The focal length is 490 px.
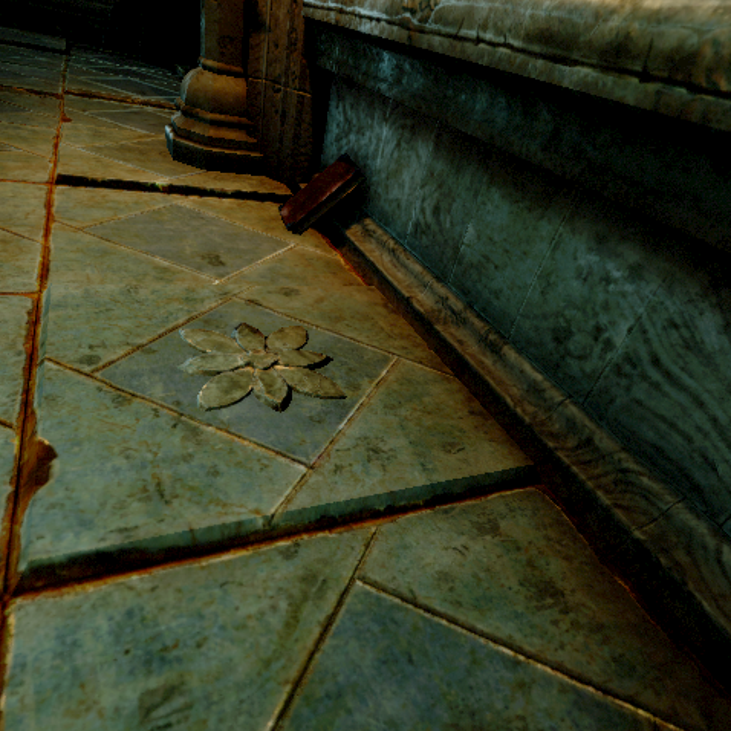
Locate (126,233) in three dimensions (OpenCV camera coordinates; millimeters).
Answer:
(-827, -445, 1728)

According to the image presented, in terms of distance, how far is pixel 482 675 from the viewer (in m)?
0.69

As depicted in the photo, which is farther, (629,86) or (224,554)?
(629,86)

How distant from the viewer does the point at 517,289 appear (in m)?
1.32

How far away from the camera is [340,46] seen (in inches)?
78.7

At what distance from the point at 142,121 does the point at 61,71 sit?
1.46 metres

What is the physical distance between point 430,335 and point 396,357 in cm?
26

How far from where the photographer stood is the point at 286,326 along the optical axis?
134cm

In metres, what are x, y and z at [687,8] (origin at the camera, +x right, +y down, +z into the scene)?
(0.48, -0.52, 0.79)

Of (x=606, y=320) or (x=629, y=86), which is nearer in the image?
(x=629, y=86)

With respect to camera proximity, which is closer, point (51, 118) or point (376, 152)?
point (376, 152)

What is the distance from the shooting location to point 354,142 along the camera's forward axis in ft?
7.01

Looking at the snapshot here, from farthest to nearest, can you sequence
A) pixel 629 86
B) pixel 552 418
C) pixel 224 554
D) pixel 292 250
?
pixel 292 250 → pixel 552 418 → pixel 629 86 → pixel 224 554

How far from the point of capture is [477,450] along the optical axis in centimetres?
106

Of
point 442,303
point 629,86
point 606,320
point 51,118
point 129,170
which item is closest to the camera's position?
point 629,86

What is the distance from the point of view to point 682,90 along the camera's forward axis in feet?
2.59

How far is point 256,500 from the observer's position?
32.3 inches

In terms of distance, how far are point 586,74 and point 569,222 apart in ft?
1.01

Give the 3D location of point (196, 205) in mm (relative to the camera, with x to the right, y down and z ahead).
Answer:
(-705, -651, 2101)

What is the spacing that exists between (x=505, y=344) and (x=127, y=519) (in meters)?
1.00

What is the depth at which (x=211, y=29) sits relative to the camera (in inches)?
90.6

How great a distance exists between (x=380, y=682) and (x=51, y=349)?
934mm

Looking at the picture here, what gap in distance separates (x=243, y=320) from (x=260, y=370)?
0.82ft
